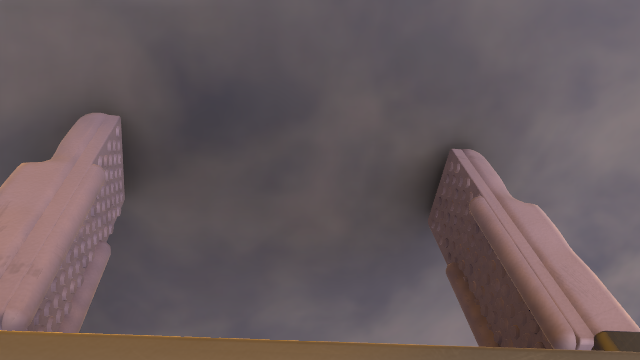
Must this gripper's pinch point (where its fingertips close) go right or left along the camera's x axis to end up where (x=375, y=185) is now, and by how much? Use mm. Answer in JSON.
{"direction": "right", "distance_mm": 27}

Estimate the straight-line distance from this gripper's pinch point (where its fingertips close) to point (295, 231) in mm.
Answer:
24

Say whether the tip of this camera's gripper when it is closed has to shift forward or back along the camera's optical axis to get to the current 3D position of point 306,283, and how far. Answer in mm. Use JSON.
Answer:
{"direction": "forward", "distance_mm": 27}

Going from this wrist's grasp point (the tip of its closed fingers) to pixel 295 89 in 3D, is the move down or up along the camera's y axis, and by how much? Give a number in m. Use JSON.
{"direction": "up", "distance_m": 0.023}

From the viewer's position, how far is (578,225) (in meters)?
0.182

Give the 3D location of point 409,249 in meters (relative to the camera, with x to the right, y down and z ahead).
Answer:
(0.031, 0.024, 0.178)

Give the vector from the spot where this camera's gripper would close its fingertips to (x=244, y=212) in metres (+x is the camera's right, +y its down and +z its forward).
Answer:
(-0.014, 0.012, 0.008)

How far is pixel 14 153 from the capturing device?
14.2 centimetres

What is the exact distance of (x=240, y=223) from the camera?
0.537ft

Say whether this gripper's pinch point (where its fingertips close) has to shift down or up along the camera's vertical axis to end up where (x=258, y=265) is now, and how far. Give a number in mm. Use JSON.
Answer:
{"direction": "down", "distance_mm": 31}

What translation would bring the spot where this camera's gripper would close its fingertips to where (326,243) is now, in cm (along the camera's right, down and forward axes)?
(1.2, 2.4, 1.9)

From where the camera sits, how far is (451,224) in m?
0.148

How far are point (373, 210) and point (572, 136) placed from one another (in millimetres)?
67

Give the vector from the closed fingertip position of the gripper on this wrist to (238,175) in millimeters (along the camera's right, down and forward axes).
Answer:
(-15, 1, 1)

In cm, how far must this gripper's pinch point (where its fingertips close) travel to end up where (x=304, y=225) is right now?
2.2

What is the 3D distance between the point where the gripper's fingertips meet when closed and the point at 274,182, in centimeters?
0.7

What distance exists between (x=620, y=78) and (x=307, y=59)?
0.095 meters

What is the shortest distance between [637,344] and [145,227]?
0.132 meters

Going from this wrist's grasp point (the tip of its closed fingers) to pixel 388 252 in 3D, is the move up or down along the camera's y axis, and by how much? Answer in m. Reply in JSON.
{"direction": "down", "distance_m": 0.027}

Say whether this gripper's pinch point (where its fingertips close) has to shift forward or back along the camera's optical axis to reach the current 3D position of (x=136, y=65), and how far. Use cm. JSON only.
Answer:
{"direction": "back", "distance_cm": 2.0}
